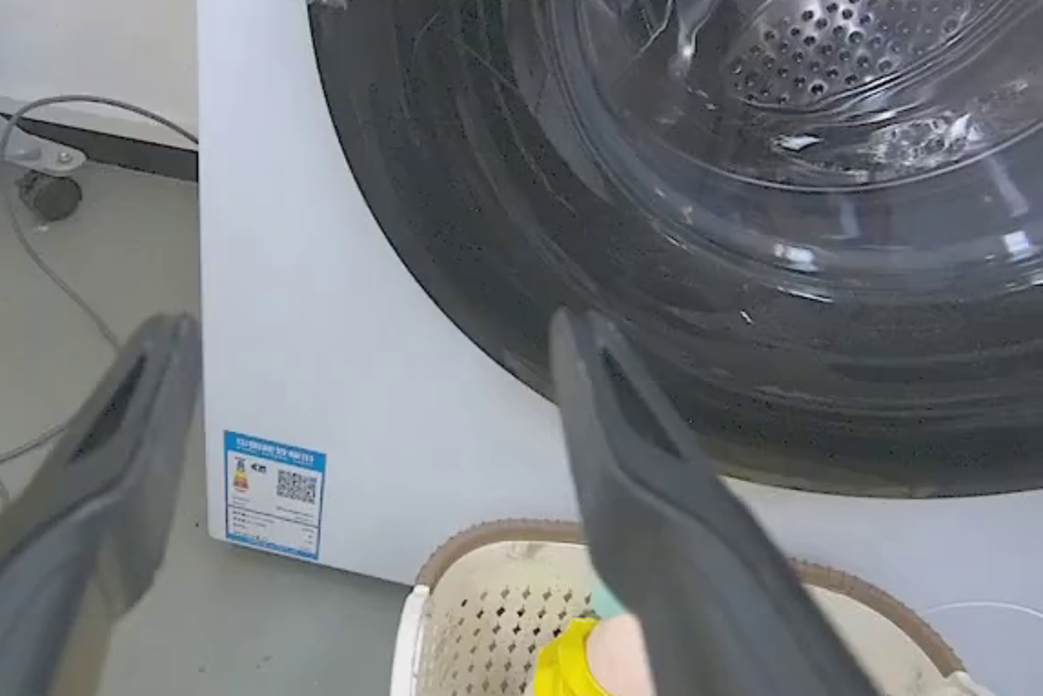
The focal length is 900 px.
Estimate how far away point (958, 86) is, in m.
0.41
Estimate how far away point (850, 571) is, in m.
0.52
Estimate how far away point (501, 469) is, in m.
0.54
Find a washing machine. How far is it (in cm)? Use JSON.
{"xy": [907, 19], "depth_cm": 40.4}
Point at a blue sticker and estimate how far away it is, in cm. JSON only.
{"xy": [277, 474], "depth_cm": 58.7}
